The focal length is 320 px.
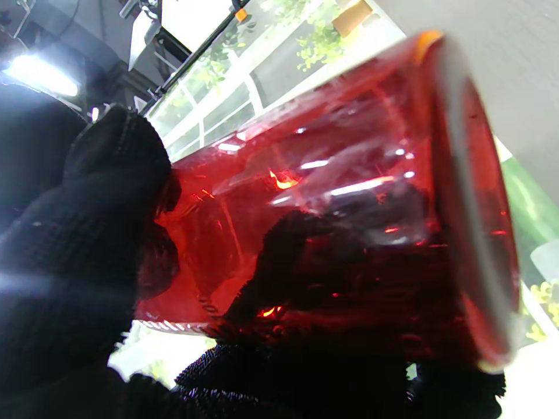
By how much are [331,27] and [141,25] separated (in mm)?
1384

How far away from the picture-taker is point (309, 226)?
0.075 metres

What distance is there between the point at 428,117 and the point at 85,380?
0.263 feet

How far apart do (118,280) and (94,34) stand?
4.307m

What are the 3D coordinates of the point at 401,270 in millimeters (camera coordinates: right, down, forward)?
(26, 13, 69)

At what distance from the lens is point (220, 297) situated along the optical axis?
92mm

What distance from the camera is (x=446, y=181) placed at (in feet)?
0.209

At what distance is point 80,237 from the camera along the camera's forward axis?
0.060 meters

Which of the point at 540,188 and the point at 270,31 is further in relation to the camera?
the point at 270,31

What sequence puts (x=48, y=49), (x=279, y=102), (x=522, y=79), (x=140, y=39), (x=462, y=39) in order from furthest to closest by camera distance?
(x=48, y=49), (x=140, y=39), (x=279, y=102), (x=462, y=39), (x=522, y=79)

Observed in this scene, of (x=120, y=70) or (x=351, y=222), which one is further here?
(x=120, y=70)

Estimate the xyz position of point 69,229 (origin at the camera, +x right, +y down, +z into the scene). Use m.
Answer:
(-0.041, 0.004, 0.060)

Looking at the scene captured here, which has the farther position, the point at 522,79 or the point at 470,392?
the point at 522,79

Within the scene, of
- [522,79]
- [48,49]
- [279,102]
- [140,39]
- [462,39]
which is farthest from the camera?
[48,49]

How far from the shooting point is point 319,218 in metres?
0.074

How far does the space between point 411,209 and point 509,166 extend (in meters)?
0.453

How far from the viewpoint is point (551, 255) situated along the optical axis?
38.5cm

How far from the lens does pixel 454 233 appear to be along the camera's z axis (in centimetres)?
6.5

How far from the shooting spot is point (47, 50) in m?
2.893

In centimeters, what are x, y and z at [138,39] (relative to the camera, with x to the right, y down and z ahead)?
(-76.5, -91.5, 171.9)

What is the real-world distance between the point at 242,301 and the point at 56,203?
51 mm

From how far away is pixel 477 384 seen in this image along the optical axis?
0.322ft
